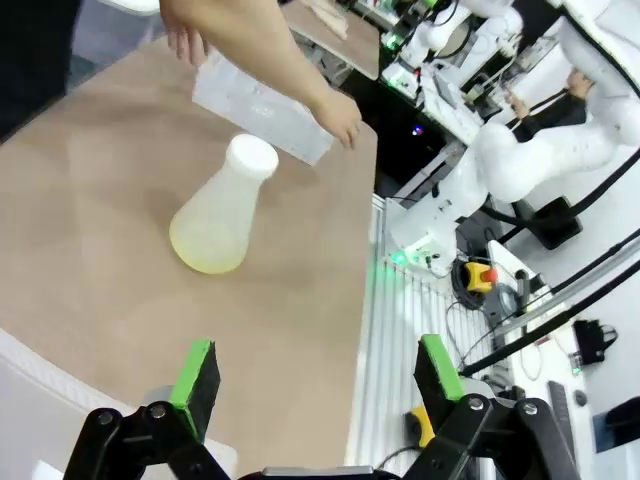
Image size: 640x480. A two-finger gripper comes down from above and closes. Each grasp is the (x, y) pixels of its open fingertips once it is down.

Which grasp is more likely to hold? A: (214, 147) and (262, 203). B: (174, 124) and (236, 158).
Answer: A

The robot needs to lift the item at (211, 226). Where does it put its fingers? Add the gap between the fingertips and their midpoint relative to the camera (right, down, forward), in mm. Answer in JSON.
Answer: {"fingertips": [[217, 153], [262, 196]], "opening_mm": 68, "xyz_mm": [-81, -74, 361]}

